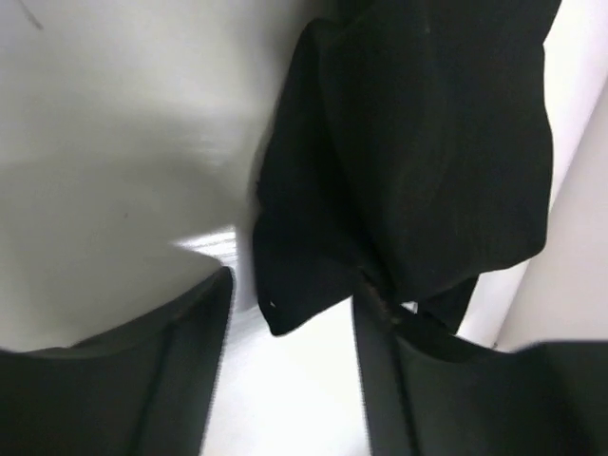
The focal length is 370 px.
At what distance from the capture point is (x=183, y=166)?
118 mm

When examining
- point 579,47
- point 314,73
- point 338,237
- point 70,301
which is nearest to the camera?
point 70,301

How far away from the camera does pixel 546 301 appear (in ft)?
2.244

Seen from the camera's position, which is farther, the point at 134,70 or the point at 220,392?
the point at 220,392

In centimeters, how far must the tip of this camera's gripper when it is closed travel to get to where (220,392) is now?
7.1

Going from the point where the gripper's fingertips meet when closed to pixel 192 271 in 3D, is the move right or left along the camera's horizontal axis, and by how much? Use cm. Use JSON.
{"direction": "left", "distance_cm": 3.5}

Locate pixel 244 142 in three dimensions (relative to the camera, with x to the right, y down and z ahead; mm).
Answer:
(-21, -31, 131)

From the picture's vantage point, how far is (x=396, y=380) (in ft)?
0.255

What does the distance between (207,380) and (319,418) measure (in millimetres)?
177

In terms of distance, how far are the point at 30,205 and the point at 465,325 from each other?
50.3cm

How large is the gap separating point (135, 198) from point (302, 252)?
6.9cm

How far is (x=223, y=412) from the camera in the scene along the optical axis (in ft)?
0.593

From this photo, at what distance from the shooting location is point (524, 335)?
0.719 meters

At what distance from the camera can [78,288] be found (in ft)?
0.354

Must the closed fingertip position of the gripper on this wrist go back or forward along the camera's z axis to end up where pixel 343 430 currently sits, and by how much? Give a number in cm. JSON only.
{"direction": "forward", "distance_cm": 16.0}

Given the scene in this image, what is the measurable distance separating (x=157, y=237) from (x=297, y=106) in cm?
6.8

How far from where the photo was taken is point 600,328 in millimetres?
636

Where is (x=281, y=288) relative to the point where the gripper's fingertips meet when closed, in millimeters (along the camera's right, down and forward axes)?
(-3, 7, 9)

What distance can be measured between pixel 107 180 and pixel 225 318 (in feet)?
0.216

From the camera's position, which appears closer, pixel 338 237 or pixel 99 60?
pixel 99 60

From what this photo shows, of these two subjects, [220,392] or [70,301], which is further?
[220,392]

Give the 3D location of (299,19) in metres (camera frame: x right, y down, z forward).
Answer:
(-0.001, -0.074, 0.129)

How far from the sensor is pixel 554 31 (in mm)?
319

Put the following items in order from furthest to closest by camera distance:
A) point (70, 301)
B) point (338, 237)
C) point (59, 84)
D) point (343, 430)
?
point (343, 430) > point (338, 237) > point (70, 301) > point (59, 84)

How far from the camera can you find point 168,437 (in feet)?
0.276

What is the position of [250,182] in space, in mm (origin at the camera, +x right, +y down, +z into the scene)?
(-20, -18, 140)

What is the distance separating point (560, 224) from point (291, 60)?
2.263 ft
